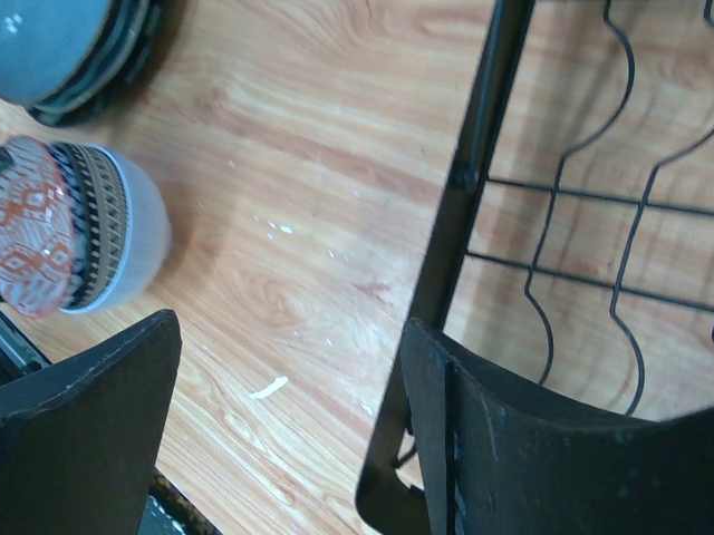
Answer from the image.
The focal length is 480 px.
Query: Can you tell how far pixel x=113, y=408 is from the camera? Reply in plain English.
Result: Pixel x=113, y=408 sits about 9.5 cm away.
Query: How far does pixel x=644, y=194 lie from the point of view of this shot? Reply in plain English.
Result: Looks like 23.2 cm.
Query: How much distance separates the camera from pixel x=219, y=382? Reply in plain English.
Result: 33.3 cm, roughly.
